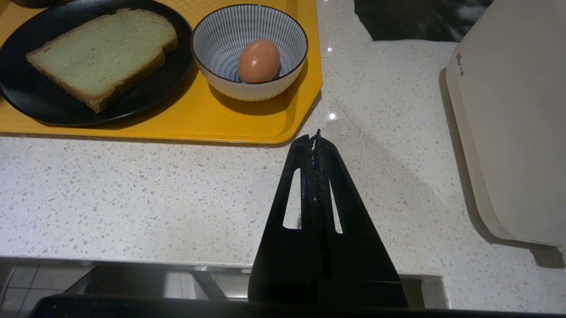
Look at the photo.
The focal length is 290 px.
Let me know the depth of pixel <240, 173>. In this image, the depth of pixel <240, 173> is roughly 28.0cm.
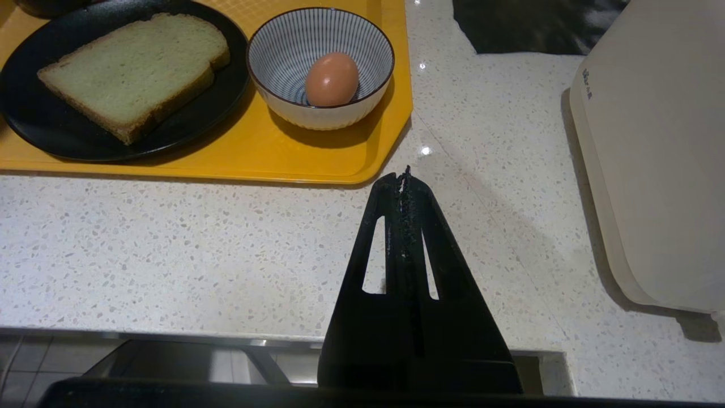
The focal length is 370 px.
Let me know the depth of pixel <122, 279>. In this image, the depth of pixel <122, 279> is roughly 25.3cm.
